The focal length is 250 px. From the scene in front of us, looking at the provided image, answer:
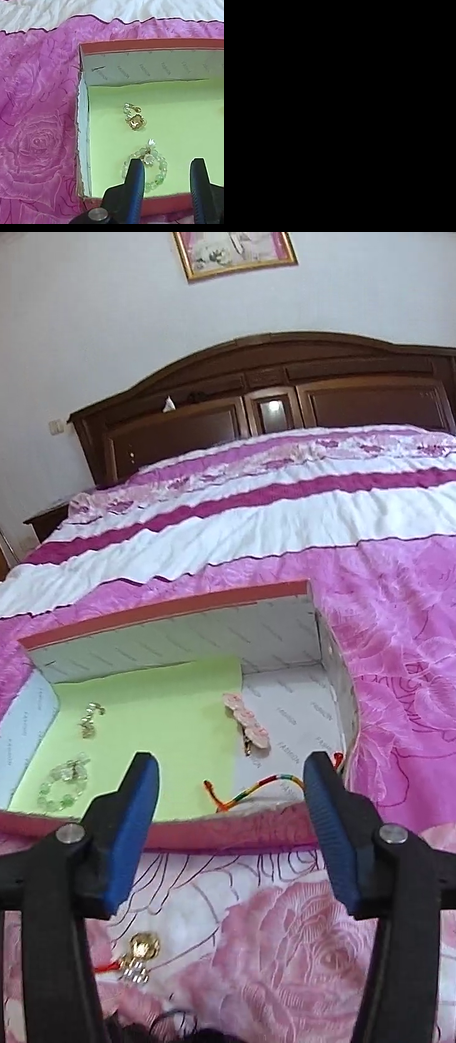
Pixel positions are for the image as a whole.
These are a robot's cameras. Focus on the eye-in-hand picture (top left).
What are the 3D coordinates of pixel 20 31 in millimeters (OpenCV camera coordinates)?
(-201, -167, 481)

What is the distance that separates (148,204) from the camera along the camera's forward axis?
0.18m

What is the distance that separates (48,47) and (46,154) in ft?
0.66

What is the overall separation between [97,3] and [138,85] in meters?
0.33

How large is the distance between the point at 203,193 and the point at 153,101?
0.23 metres

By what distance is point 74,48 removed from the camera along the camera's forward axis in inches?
15.62

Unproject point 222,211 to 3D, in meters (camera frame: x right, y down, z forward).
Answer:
(0.035, 0.034, 0.071)

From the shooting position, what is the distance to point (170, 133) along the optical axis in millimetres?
271

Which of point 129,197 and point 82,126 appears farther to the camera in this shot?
point 82,126

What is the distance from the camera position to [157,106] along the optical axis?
0.989 ft

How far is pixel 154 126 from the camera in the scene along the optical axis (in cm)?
27.9

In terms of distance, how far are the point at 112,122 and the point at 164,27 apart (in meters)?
0.27

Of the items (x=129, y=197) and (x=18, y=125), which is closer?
(x=129, y=197)

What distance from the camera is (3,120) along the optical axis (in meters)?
0.29

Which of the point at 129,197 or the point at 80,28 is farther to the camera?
the point at 80,28

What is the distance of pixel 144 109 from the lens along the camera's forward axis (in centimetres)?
29.9

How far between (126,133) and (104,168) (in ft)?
0.17

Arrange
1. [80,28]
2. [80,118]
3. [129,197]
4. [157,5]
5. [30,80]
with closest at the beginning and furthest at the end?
1. [129,197]
2. [80,118]
3. [30,80]
4. [80,28]
5. [157,5]

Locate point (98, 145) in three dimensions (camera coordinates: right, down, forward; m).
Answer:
(-0.015, 0.036, 0.264)

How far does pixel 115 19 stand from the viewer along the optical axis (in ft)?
1.60

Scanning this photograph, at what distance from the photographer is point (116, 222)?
75mm

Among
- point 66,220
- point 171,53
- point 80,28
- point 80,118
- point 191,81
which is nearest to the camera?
point 66,220
